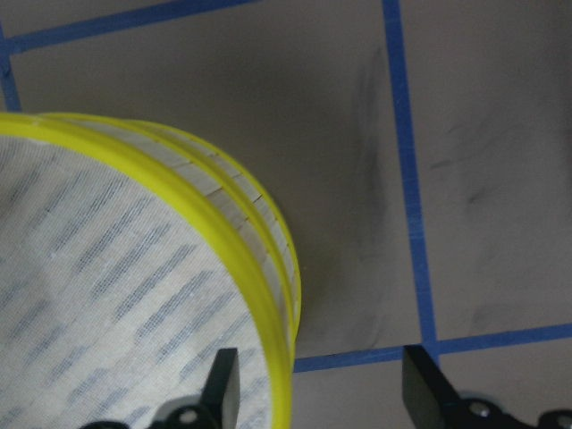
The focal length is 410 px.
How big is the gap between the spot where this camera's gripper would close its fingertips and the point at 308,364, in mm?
127

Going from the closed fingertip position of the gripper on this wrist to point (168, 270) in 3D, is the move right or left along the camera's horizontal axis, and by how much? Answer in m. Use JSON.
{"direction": "left", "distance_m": 0.064}

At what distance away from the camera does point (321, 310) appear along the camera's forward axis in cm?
27.2

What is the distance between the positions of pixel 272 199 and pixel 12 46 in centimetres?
18.7

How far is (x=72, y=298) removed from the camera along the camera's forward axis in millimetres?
185

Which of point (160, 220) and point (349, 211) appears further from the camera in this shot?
point (349, 211)

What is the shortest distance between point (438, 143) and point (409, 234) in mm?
58

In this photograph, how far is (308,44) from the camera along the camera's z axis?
0.244 m

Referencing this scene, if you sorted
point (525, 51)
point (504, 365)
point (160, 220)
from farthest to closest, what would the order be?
point (504, 365), point (525, 51), point (160, 220)

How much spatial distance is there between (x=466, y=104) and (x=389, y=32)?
62 mm

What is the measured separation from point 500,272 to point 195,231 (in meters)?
0.195

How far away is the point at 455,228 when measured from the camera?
0.845 feet

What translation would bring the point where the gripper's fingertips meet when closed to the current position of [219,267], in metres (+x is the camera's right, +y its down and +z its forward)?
(-0.041, -0.036, 0.016)

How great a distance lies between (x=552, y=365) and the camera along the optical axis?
0.269m

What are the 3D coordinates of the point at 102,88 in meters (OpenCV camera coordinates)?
(-0.117, -0.076, 0.256)

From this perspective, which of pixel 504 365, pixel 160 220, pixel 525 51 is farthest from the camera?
pixel 504 365

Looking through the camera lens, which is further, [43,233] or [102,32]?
[102,32]

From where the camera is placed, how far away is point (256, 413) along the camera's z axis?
183 millimetres

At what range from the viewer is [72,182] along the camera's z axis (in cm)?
17.1

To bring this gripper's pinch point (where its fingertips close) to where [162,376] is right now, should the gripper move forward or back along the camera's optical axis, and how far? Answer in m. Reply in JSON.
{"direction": "forward", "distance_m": 0.030}

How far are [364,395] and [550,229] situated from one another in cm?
16.1

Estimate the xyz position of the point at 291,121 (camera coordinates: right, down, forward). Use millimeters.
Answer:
(0, -55, 252)

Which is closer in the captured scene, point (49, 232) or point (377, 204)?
point (49, 232)

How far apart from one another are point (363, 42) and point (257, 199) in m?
0.111

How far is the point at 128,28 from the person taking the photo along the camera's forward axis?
248 millimetres

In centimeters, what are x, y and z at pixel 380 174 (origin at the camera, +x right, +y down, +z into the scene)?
(5.5, -2.3, 25.5)

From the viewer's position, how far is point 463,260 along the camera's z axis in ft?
0.855
